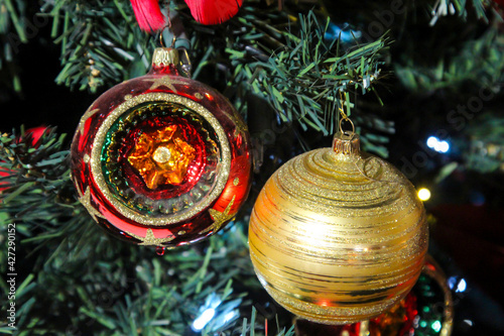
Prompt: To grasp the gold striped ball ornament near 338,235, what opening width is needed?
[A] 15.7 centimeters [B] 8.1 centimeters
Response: [B] 8.1 centimeters

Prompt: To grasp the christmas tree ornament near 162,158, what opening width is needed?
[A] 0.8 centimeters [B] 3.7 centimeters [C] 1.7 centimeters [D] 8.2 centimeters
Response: [D] 8.2 centimeters

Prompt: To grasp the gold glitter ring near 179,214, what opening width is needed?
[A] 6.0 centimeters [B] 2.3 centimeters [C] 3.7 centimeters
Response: [A] 6.0 centimeters

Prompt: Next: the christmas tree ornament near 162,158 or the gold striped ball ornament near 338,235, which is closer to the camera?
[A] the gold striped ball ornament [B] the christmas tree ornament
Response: [A] the gold striped ball ornament

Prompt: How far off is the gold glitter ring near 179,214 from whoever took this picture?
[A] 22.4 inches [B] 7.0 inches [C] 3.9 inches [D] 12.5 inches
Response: [D] 12.5 inches

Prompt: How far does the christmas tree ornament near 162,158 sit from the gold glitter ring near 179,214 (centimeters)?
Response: 3.0 centimeters

